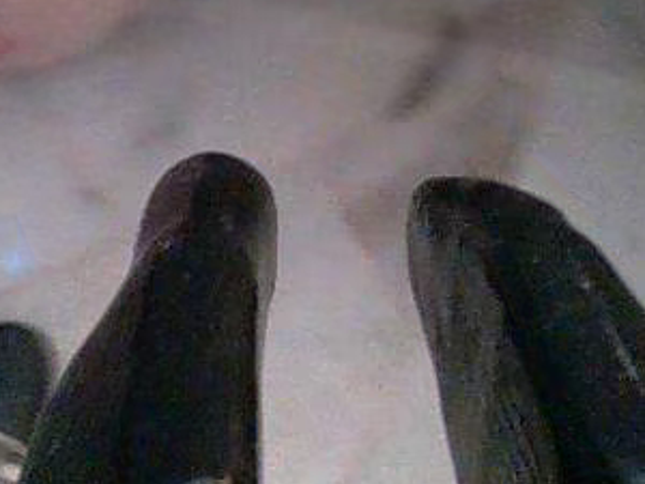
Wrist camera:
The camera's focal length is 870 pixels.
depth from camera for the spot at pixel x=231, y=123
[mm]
roughly 629 mm
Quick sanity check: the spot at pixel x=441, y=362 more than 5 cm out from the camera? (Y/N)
Y
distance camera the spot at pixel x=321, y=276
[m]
roughly 0.654 m
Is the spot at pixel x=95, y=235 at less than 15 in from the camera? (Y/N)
N
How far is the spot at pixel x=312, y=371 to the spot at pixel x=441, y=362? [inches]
roughly 22.0 in
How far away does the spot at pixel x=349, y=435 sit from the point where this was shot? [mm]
roughly 659 mm
